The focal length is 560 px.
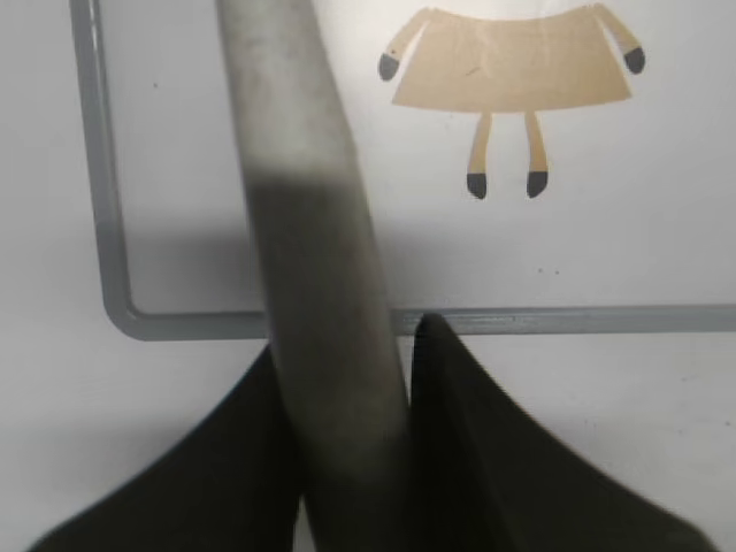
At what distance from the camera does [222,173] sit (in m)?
0.15

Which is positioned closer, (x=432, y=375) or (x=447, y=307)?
(x=432, y=375)

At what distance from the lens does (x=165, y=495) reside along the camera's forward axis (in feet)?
0.21

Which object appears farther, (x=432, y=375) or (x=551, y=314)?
(x=551, y=314)

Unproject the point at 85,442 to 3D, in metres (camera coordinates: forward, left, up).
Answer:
(0.180, 0.090, -0.059)

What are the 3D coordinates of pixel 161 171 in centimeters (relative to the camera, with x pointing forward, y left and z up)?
(15.3, 5.6, 2.2)

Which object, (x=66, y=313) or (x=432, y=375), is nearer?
(x=432, y=375)

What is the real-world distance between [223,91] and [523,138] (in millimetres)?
78

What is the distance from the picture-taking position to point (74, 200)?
160 mm

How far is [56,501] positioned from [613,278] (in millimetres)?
188

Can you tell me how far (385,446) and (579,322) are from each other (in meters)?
0.10

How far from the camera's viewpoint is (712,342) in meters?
0.16

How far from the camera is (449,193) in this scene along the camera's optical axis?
15.0cm

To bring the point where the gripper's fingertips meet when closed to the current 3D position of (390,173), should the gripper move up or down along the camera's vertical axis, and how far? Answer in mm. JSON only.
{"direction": "up", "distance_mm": 47}

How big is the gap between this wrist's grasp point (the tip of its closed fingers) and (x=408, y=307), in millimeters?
40

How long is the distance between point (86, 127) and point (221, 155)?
3.7cm

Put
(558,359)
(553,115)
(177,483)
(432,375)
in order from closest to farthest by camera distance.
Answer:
(177,483) → (432,375) → (553,115) → (558,359)

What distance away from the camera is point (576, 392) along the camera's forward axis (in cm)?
17.0

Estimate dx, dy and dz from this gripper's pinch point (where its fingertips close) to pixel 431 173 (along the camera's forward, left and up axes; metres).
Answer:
(0.027, -0.017, 0.047)

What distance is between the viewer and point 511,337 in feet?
0.55

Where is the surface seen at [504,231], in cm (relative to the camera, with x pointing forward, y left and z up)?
(15.2, -3.6, 0.6)

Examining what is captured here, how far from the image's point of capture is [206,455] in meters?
0.07

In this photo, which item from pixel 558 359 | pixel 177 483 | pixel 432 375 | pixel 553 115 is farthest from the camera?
pixel 558 359

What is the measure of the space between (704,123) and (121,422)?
18.6 centimetres

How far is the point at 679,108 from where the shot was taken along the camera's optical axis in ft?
0.47

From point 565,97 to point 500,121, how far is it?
0.65 inches

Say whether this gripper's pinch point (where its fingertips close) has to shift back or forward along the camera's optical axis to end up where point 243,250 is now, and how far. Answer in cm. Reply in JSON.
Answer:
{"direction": "forward", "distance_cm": 3.6}
